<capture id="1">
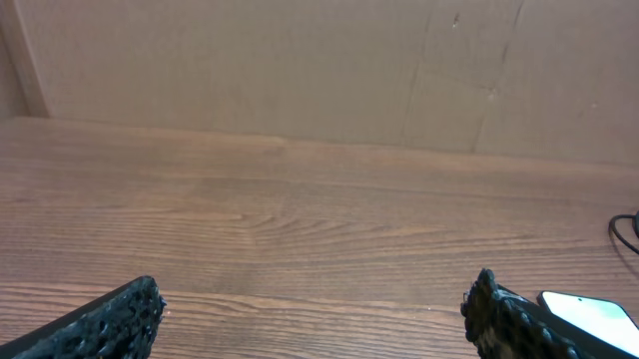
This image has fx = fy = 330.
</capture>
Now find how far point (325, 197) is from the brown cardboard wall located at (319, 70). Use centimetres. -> 24.9
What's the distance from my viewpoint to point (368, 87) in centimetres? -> 58.3
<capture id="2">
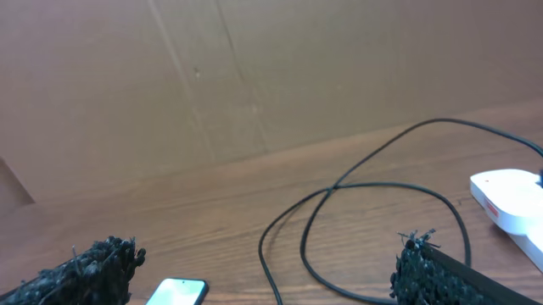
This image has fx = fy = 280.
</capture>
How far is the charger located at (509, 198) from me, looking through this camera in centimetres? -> 25.6
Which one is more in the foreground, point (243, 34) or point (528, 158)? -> point (528, 158)
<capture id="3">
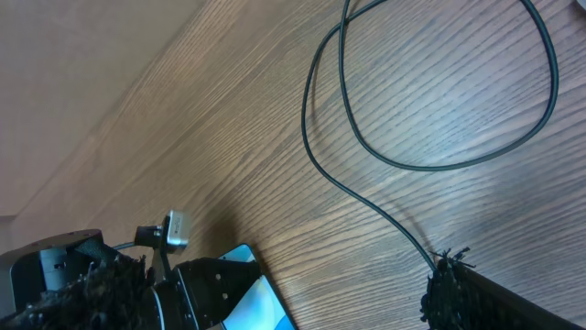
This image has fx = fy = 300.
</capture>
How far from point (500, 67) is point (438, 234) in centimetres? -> 16.5
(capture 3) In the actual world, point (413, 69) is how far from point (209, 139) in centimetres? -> 29.5
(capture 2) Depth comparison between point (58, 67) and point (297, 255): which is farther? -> point (58, 67)
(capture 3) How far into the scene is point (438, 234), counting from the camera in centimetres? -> 28.9
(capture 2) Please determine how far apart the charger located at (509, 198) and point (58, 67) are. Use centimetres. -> 88.9
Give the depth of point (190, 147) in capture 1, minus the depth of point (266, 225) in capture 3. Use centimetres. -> 16.4
